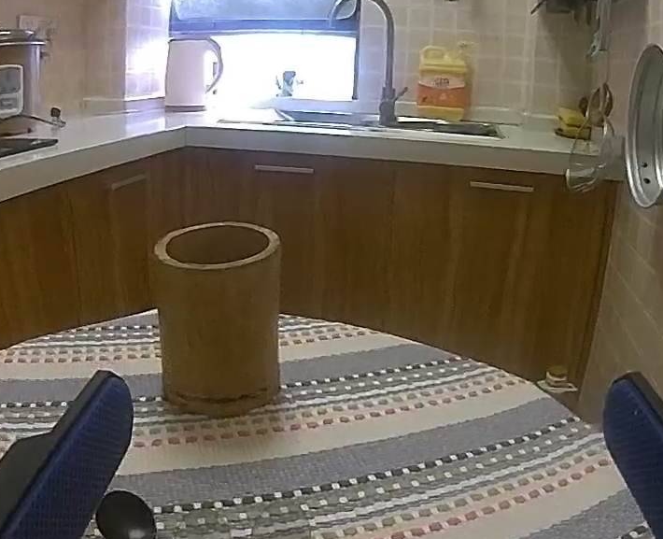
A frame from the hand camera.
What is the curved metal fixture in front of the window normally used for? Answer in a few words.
Running water into the sink
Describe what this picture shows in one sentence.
A hollow wooden cylindrical container stands on a striped cloth in a kitchen with wooden cabinets, a pale countertop and a window, with blue gripper fingers at the lower edges of the view.
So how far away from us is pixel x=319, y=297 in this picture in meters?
Close to 1.41 m.
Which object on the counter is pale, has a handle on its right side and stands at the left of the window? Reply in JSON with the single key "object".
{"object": "kettle"}
